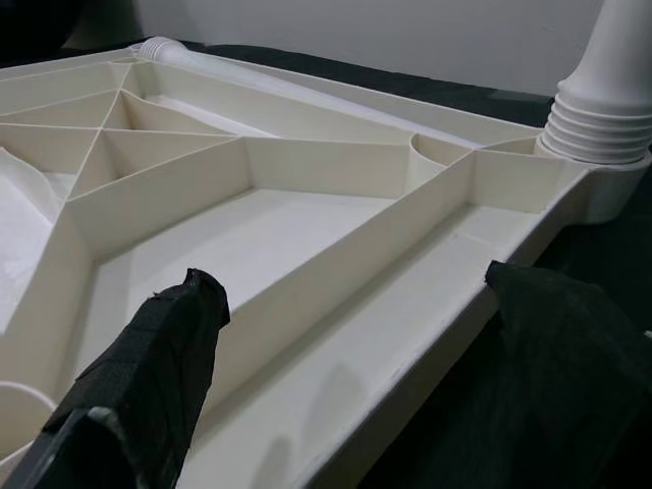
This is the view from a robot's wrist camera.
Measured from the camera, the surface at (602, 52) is 21.9 centimeters away.
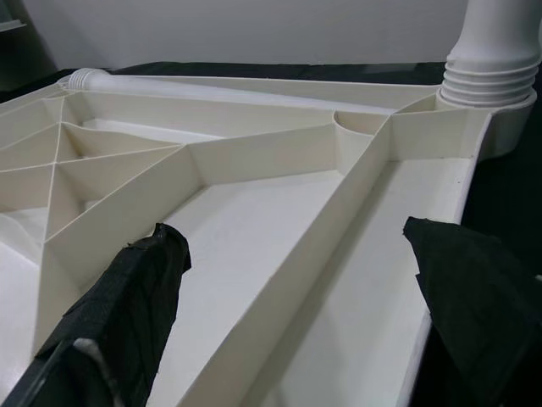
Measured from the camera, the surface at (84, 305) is 6.3 centimeters away.
